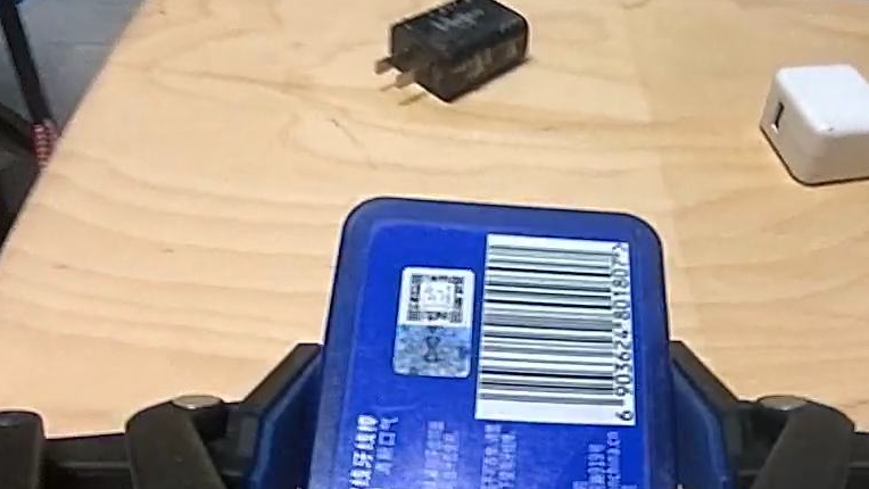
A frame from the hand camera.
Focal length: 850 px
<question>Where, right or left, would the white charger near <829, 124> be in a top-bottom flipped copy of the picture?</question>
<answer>right</answer>
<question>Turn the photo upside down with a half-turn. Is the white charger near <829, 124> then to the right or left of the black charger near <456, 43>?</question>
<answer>left</answer>
